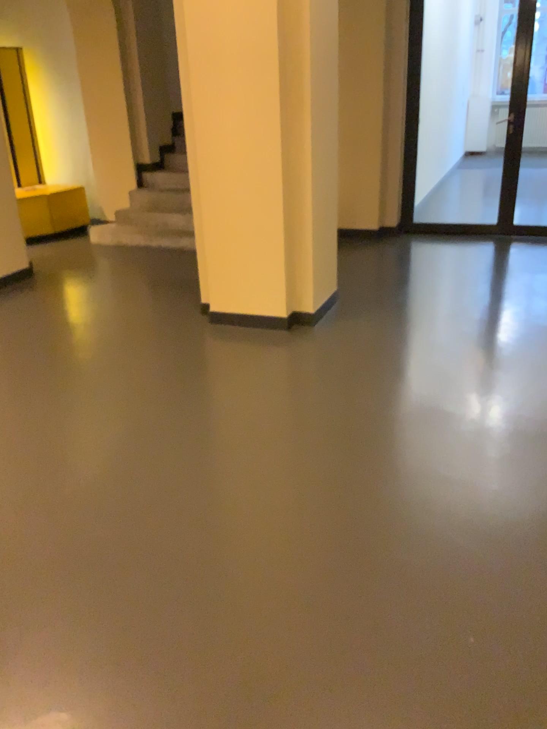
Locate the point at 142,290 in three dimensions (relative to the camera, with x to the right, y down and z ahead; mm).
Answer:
(-1014, -516, 4805)

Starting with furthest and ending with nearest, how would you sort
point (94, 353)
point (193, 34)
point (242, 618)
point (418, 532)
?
point (94, 353) → point (193, 34) → point (418, 532) → point (242, 618)

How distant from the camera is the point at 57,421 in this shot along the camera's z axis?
113 inches

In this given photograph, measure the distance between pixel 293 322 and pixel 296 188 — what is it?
2.71ft

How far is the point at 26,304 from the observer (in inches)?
183

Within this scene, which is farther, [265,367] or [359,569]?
[265,367]

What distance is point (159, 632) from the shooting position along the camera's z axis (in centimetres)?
171

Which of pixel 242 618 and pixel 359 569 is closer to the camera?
pixel 242 618

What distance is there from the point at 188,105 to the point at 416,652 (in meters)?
3.06

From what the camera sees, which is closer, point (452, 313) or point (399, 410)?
point (399, 410)

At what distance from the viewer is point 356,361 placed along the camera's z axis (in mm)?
3371

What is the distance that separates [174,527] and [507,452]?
136 cm

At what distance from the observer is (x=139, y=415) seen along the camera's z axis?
291 cm

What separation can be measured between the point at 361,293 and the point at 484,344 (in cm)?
119

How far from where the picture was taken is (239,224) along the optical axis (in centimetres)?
370

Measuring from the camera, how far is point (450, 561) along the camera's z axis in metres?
1.94

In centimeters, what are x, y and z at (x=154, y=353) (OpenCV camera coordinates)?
(-70, -2, 362)

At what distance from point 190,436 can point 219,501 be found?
524mm

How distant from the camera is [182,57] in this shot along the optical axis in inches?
135

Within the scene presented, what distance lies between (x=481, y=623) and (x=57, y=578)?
1273 mm

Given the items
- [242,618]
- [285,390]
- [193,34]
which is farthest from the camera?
[193,34]

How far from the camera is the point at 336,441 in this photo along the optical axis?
8.63 ft

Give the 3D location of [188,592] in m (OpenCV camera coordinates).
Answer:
(-0.25, 0.71, 1.85)
